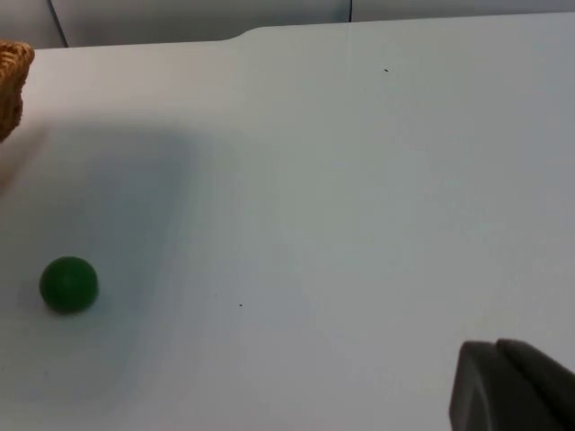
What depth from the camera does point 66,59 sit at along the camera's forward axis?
27.73 inches

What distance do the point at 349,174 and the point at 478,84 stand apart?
214 millimetres

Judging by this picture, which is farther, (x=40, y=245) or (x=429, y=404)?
(x=40, y=245)

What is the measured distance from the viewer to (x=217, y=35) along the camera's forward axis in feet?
2.560

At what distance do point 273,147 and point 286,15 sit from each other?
10.82 inches

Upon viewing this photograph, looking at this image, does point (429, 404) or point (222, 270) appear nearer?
point (429, 404)

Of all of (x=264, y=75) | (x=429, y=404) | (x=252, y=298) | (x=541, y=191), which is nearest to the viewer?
(x=429, y=404)

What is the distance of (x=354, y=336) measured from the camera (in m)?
0.436

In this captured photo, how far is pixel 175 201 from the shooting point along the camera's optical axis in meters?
0.539

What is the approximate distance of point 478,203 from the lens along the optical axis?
0.524m

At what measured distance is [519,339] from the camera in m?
0.431

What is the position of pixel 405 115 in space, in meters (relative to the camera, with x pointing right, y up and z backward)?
(0.133, 0.129, -0.612)

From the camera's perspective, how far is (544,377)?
0.101 meters

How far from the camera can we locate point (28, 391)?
1.365 ft

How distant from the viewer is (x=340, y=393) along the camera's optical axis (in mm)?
406

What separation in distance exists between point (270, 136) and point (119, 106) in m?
0.186

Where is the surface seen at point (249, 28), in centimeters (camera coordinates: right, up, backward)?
(-5.2, 28.6, -77.5)

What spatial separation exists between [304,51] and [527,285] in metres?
0.405

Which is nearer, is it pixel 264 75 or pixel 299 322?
pixel 299 322

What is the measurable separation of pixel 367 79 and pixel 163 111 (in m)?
0.242

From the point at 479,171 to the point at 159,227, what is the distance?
0.320 metres

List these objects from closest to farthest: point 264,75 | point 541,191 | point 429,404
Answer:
point 429,404 → point 541,191 → point 264,75

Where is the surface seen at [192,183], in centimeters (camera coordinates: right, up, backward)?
(-9.5, 4.8, -55.4)
